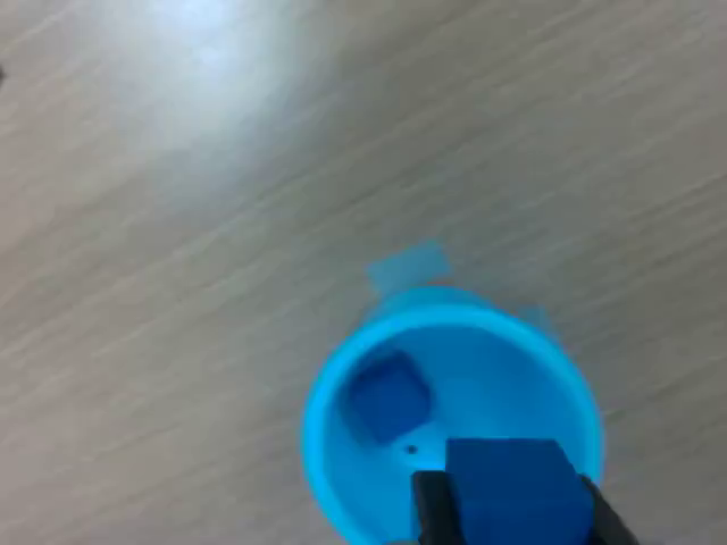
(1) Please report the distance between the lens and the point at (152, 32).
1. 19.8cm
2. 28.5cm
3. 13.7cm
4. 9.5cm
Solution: 2.
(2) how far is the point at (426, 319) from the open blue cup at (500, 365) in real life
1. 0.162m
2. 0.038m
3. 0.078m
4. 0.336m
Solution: 3.
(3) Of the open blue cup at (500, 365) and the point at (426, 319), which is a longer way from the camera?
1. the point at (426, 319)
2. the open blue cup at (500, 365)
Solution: 2.
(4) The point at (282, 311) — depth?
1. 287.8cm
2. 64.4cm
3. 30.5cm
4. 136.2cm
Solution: 3.
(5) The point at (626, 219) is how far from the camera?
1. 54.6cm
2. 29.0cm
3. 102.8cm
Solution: 2.
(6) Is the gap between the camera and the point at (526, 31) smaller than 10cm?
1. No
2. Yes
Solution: 1.
